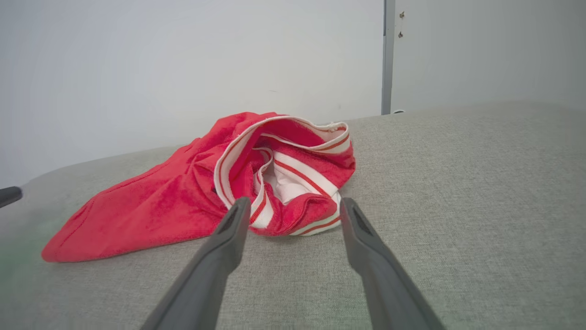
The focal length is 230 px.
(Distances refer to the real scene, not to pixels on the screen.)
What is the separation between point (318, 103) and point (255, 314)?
48.7 cm

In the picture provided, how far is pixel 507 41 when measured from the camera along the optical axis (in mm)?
495

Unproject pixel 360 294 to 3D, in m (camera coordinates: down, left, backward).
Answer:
(0.085, -0.046, -0.150)

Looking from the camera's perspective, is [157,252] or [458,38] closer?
[157,252]

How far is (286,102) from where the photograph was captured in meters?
0.564

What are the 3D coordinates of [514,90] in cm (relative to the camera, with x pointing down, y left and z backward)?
(-19.4, -56.7, -55.0)

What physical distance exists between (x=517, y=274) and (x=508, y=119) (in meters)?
0.246

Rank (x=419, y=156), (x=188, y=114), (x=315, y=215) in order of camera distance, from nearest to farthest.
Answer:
(x=315, y=215), (x=419, y=156), (x=188, y=114)

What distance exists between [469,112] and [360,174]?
22.5cm

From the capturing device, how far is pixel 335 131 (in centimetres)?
18.1

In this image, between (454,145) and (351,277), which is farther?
(454,145)

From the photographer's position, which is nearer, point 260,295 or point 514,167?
point 260,295

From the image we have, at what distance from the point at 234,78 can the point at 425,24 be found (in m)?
0.459

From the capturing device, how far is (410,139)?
0.281 m

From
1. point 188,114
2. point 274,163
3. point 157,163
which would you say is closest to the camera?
point 274,163

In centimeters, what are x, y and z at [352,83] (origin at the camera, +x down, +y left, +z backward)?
(-19.5, -14.2, -52.6)

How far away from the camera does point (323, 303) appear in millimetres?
151

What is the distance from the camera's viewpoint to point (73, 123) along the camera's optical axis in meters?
0.656

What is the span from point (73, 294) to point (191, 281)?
0.234m

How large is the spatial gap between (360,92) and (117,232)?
52.0 centimetres

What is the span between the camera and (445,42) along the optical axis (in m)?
0.514

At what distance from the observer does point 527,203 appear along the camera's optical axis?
0.177 meters

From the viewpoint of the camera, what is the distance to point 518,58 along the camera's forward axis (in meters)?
0.510
